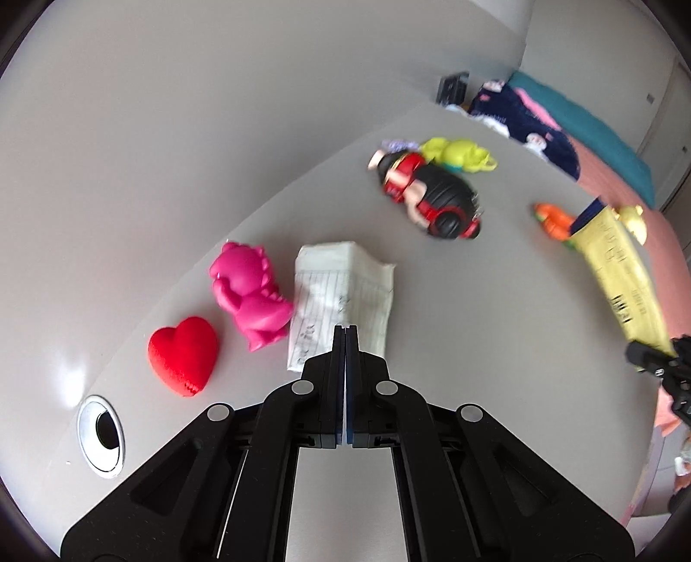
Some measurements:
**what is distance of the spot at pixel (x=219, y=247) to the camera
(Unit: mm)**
~196 mm.

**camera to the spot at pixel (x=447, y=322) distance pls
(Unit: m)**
~0.170 m.

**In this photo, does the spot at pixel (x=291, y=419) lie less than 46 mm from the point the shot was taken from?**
No.

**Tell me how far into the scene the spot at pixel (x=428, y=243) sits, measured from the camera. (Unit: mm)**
~203 mm.

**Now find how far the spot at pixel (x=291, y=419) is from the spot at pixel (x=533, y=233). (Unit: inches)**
~10.5 in.

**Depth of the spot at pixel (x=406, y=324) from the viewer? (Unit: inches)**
~6.6 in.

